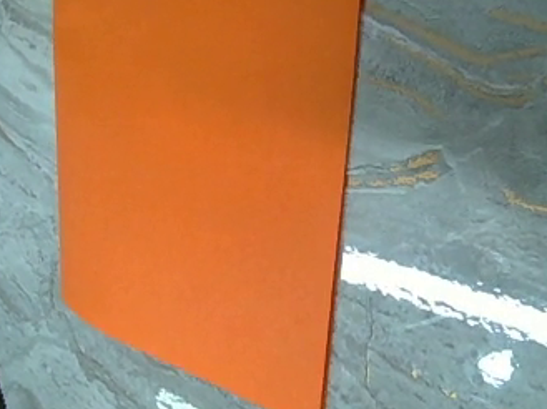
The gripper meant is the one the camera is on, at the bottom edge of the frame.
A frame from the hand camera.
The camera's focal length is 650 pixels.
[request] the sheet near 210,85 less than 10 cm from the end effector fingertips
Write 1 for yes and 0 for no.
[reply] 1
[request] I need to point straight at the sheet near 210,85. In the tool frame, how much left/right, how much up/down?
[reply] left: 2.0 cm, up: 2.2 cm
